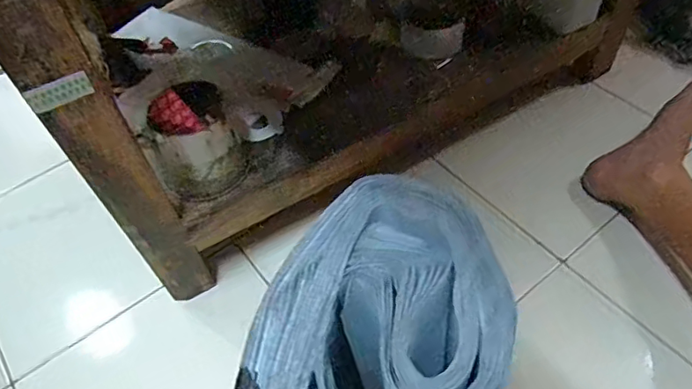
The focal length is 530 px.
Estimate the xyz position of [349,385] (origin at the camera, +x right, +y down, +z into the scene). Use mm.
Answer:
(2, 92, 257)

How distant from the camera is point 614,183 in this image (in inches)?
26.44

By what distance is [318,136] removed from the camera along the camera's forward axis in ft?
2.208

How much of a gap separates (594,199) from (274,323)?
1.850 ft

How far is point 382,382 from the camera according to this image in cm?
25.7

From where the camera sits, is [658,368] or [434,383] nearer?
[434,383]

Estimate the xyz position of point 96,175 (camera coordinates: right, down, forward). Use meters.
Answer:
(-0.221, -0.017, 0.473)

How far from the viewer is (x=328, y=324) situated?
0.909ft

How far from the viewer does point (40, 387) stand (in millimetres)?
620

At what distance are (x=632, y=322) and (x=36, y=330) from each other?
30.41 inches

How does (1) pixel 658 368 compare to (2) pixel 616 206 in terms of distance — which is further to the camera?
(2) pixel 616 206

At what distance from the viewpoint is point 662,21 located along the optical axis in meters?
0.855

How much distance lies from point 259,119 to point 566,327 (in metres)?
0.436

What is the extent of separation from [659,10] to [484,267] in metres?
0.787

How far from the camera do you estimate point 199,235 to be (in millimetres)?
582

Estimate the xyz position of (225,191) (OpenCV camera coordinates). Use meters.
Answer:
(-0.131, -0.003, 0.583)

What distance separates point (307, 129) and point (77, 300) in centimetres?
44.9

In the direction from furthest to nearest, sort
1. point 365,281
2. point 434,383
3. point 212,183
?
1. point 212,183
2. point 365,281
3. point 434,383

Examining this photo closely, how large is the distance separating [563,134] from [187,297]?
1.798 feet

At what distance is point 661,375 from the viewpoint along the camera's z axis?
0.576m

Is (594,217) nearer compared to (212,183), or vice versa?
(212,183)

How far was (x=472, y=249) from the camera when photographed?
0.966 ft

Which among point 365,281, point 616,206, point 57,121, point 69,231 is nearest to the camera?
point 365,281
